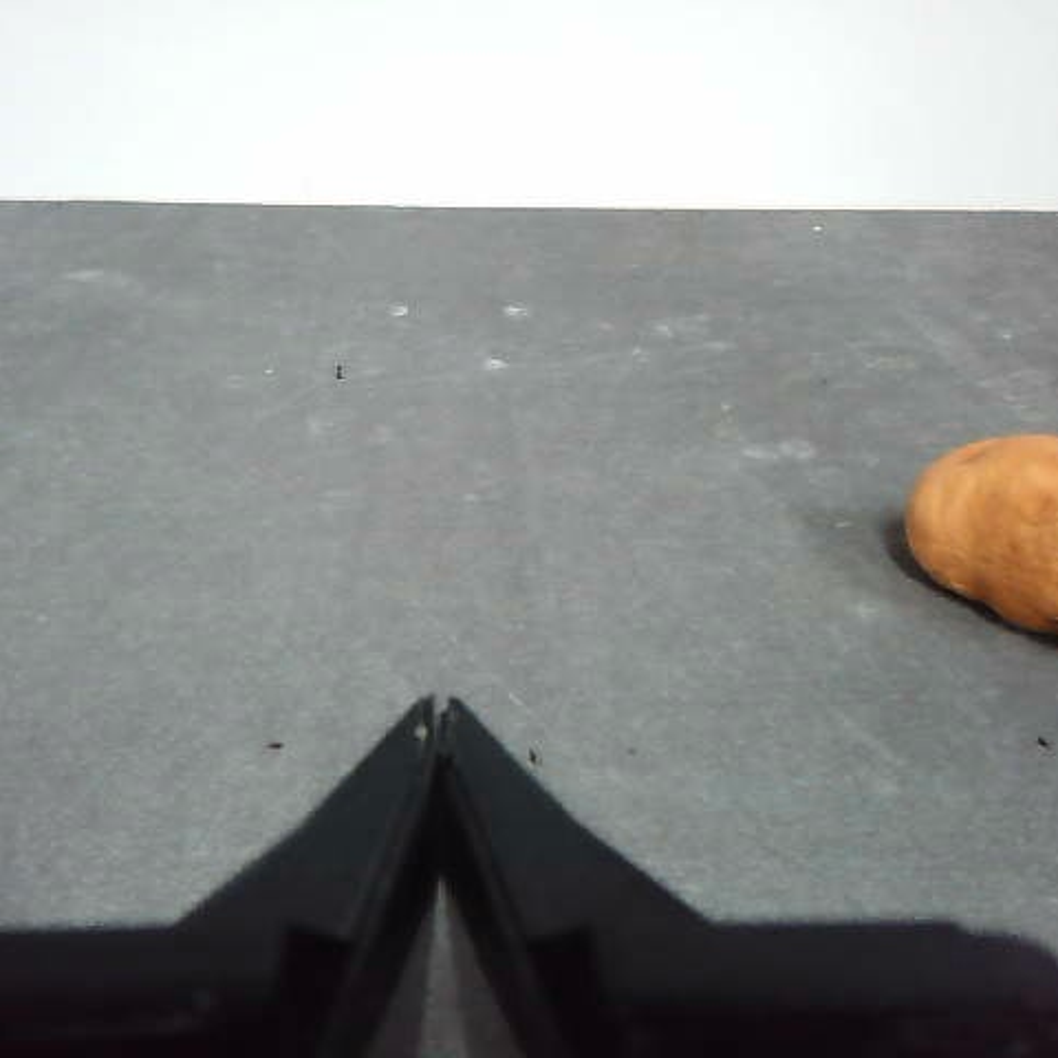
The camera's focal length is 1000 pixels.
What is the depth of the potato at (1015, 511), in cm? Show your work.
Real size ≈ 6.0 cm
Opposite edges: (1015, 437), (1015, 624)
Size in pixels = 624 - 437 = 187 px
Distance = focal length · real size / size in pixels = 1000 · 6.0 / 187 = 32.1 cm
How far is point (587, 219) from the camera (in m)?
0.702
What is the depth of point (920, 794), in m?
0.266
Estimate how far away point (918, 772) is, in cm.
27.2
